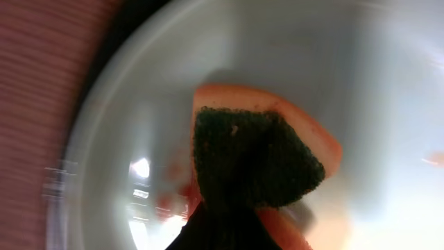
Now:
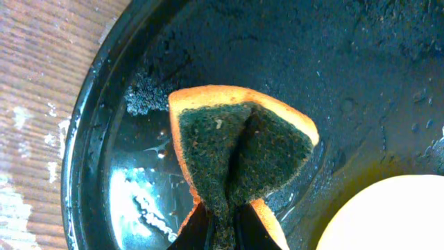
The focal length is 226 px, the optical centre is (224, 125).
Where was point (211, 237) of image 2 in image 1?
on the gripper
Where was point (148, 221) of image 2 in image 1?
out of view
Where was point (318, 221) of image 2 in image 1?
out of view
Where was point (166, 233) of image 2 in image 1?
out of view
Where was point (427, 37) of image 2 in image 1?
out of view
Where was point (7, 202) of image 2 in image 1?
out of view
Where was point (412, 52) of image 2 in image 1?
out of view
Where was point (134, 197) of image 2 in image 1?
out of view
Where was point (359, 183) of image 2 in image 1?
out of view
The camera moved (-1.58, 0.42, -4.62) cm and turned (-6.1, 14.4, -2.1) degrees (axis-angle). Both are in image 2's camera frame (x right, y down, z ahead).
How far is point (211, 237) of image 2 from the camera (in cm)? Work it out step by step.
In image 1: it moves with the camera, so can't triangulate
Depth by eye ≈ 6.7 cm
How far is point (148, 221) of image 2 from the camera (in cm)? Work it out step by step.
In image 1: out of view, so can't triangulate
Depth by eye ≈ 14.8 cm
